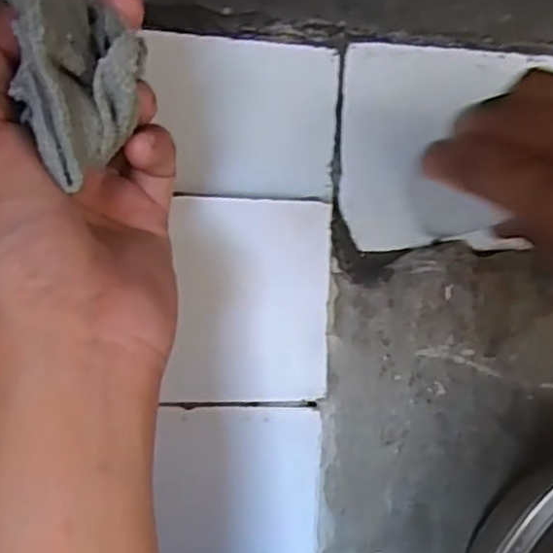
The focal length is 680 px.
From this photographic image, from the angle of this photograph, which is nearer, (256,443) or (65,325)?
(65,325)

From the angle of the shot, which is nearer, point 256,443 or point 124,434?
point 124,434

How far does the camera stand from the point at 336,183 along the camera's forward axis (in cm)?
34.1

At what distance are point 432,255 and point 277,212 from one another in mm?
80

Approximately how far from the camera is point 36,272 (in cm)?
18.4

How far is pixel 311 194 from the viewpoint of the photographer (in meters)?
0.339

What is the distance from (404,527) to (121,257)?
20.3cm

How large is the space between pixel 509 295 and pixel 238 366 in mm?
137

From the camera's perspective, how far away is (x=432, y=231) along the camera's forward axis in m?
0.345

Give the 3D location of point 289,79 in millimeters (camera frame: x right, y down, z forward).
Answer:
(6, -93, 340)

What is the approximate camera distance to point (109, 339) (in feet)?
0.628

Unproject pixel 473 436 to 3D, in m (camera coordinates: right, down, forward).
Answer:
(0.098, 0.079, 0.329)

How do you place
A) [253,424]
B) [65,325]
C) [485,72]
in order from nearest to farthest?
[65,325], [253,424], [485,72]

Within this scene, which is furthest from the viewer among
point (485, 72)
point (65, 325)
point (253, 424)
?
point (485, 72)

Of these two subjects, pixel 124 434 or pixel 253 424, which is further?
pixel 253 424

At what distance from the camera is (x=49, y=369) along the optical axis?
0.183 meters

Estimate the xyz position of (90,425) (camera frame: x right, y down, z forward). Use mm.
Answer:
(-51, 41, 185)

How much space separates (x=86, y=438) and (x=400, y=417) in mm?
181

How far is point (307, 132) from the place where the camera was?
341mm

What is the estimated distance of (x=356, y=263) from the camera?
33.1cm

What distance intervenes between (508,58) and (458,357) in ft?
0.490

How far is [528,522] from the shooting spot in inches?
9.60

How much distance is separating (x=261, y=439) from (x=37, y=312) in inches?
6.20
